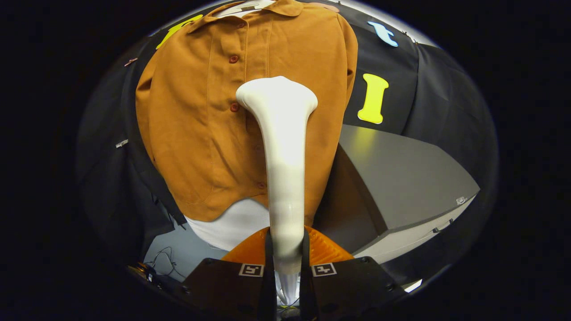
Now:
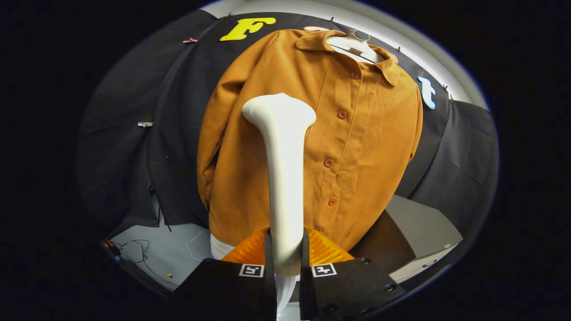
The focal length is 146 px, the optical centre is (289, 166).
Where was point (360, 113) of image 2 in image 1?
[254, 50]
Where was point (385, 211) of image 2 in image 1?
[342, 148]
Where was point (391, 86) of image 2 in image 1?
[292, 17]
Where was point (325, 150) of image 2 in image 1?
[226, 97]
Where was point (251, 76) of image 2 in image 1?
[155, 71]
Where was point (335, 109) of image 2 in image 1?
[226, 58]
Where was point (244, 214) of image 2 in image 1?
[191, 186]
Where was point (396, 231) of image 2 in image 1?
[356, 171]
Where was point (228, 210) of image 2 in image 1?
[178, 186]
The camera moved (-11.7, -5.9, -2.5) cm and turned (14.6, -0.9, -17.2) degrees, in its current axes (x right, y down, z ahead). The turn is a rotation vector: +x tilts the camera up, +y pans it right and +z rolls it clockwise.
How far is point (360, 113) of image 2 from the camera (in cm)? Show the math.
Match in image 1: (254, 50)
Lens distortion: too large to triangulate
Estimated depth ≈ 21.5 cm
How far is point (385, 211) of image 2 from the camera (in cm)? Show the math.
Match in image 1: (342, 148)
Lens distortion: too large to triangulate
Estimated depth ≈ 24.6 cm
